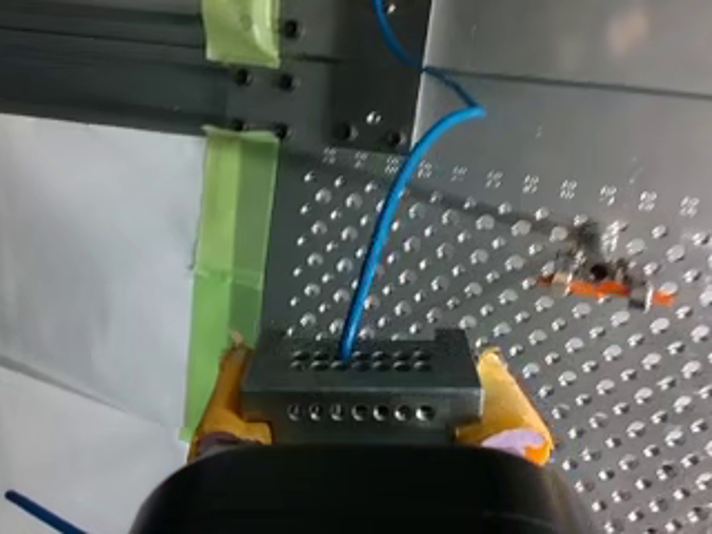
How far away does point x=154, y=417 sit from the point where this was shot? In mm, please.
474mm
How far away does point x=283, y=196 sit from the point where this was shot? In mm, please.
420mm
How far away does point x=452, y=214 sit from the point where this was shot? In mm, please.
389mm
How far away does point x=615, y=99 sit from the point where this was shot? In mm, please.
354mm
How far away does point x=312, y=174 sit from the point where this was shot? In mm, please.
412mm
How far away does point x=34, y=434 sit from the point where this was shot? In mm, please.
522mm
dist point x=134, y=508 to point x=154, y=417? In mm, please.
80mm
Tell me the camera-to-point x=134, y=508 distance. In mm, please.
496mm
